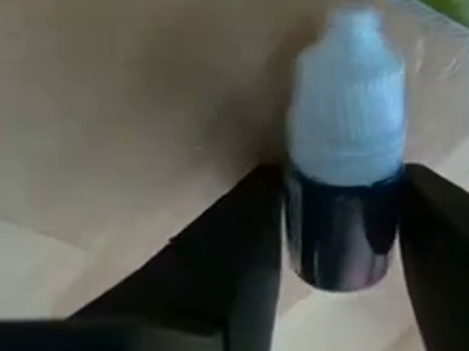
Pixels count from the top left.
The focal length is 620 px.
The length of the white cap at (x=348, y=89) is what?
2.6 cm
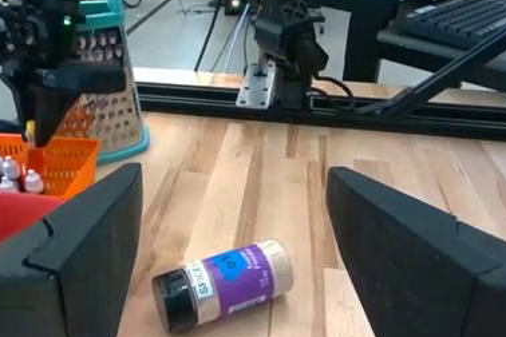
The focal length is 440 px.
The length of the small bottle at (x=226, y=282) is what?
11.5 cm
